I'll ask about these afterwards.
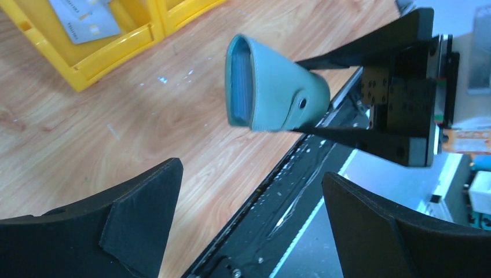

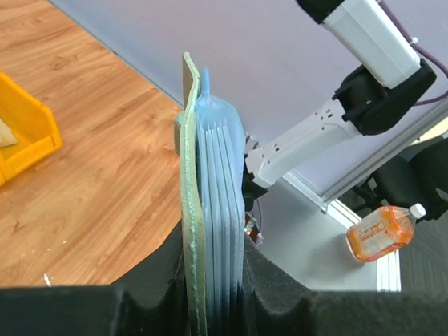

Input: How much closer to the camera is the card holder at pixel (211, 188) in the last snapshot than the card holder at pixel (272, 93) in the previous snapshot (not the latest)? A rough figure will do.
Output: 114 millimeters
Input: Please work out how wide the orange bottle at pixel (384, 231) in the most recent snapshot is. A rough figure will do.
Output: 106 millimeters
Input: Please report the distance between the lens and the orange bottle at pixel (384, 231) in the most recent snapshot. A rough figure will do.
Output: 837 millimeters
